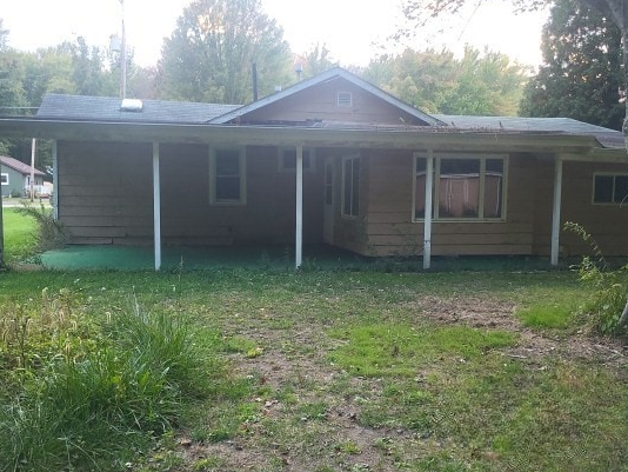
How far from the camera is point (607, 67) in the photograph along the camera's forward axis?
24.3 metres

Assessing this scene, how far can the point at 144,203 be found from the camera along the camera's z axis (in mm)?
13539

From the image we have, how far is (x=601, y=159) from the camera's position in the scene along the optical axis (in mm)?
11524

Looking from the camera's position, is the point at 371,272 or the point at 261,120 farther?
the point at 261,120

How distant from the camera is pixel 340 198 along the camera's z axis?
44.5ft

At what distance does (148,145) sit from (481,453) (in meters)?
11.5

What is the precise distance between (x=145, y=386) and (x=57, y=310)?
1.66 m

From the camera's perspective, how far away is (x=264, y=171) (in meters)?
14.1

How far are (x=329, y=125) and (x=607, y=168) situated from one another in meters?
6.01

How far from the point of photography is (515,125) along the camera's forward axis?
48.9 ft

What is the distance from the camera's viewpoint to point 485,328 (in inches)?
259

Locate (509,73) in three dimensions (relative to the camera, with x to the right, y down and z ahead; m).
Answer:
(14.33, -11.88, 44.29)

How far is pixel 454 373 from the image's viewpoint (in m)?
5.02

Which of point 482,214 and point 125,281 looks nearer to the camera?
point 125,281

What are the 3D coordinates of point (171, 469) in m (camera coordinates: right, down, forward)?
(-0.80, 1.30, 3.35)

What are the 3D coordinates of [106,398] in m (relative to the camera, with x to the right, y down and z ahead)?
(-1.29, 1.01, 3.73)

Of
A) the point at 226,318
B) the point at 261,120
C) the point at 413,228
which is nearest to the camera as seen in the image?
the point at 226,318

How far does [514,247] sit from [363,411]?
9.25 metres

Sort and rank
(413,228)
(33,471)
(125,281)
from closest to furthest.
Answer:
(33,471), (125,281), (413,228)

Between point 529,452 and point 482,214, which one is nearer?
point 529,452

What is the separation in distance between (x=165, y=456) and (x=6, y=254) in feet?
31.5

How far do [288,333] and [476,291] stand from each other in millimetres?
3743

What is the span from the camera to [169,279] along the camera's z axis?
9.33 metres
